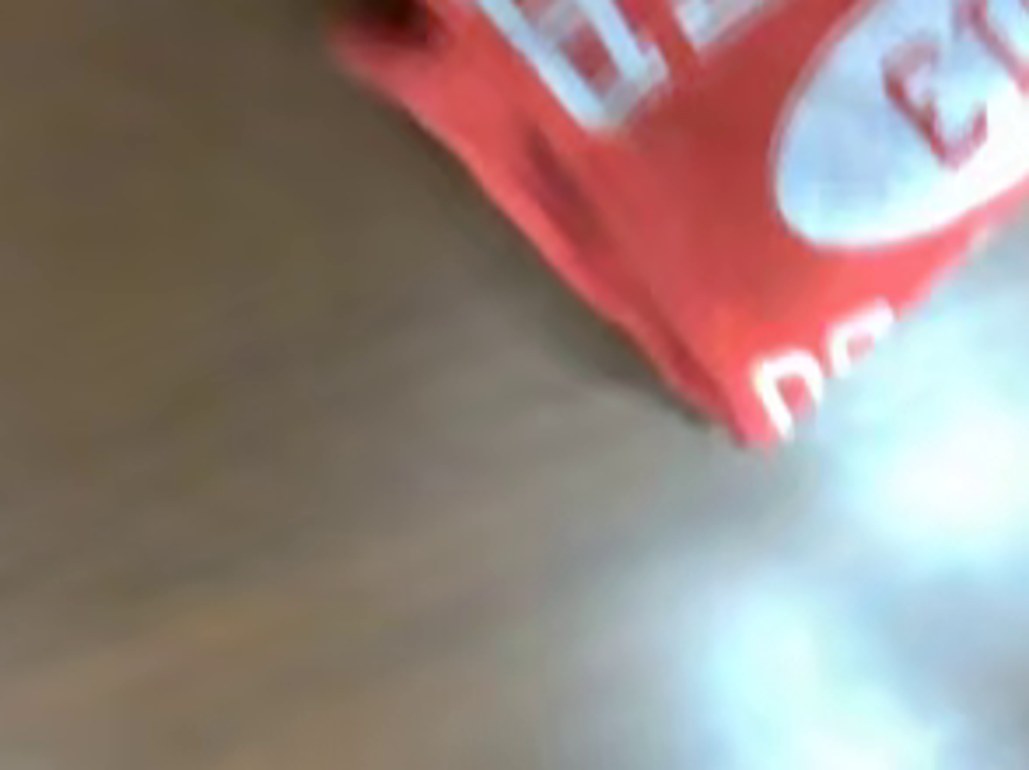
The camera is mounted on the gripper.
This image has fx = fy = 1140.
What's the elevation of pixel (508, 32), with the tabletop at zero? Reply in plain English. It's 2.7 centimeters up.
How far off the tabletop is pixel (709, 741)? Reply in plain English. Its height is 0.0 centimeters.
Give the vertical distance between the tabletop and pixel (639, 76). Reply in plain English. Its height is 2.9 centimeters.
